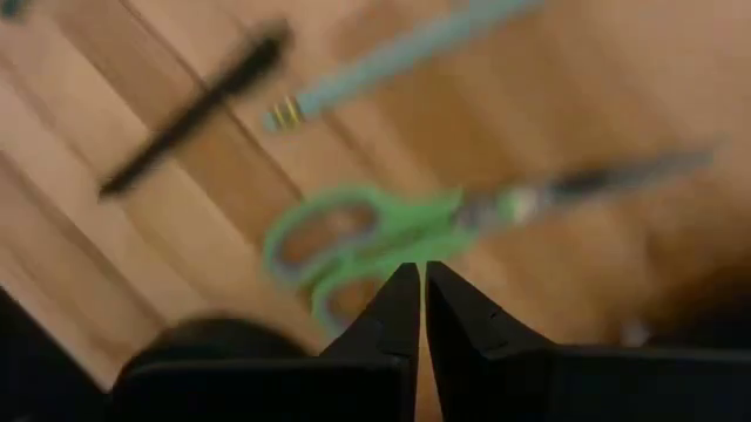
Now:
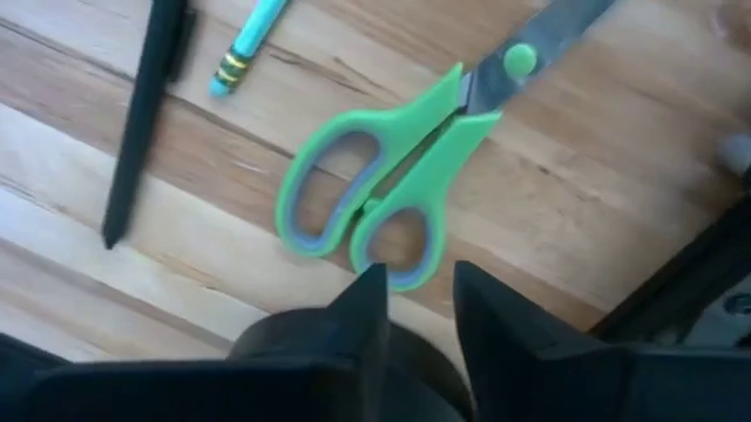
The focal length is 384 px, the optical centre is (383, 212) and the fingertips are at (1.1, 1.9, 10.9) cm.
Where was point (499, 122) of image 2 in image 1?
[470, 247]
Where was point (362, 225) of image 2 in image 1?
[332, 277]
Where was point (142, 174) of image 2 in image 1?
[165, 153]
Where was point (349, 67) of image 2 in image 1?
[378, 154]
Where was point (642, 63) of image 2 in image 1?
[586, 246]
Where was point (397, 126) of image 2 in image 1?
[396, 215]
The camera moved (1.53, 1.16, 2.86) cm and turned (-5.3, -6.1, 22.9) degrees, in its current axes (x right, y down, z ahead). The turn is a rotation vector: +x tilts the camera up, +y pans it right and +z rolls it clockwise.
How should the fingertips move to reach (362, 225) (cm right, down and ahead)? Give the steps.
In image 1: (332, 277)
Lens distortion: small
Corrected for the turn = (332, 277) rotated by (5.3, 6.1, -22.9) degrees = (394, 248)
Shift in x = 394 - 362 = 32 px
Pixels from centre = 394 - 383 = 11 px
Depth = (focal length × move right - pixels from centre × move ahead) / shift = (384 × 1.53 - 11 × 2.86) / 32 = (587.52 - 31.46) / 32 = 556.06 / 32 = 17.4 cm
Right of the camera = (x - centre x) × depth / focal length = (362 - 383) × 17.4 / 384 = -1.0 cm
Down from the camera = (y - centre y) × depth / focal length = (225 - 212) × 17.4 / 384 = 0.6 cm
From the fingertips = (right, down, depth) - fingertips = (-1.0, 0.6, 17.4) - (1.1, 1.9, 10.9) = (-2.1, -1.3, 6.5) cm
Between the fingers? no
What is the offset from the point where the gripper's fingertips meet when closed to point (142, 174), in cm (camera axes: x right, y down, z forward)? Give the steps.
In image 1: (165, 153)
Lens distortion: small
Corrected for the turn = (165, 153) rotated by (5.3, 6.1, -22.9) degrees = (202, 199)
Shift in x = 202 - 142 = 60 px
Pixels from centre = 202 - 383 = -181 px
Depth = (focal length × move right - pixels from centre × move ahead) / shift = (384 × 1.53 - (-181) × 2.86) / 60 = (587.52 - (-517.66)) / 60 = 1105.18 / 60 = 18.4 cm
Right of the camera ≈ -11.7 cm
Down from the camera ≈ -1.9 cm
From the fingertips = (right, down, depth) - fingertips = (-11.7, -1.9, 18.4) - (1.1, 1.9, 10.9) = (-12.8, -3.8, 7.5) cm
Between the fingers? no
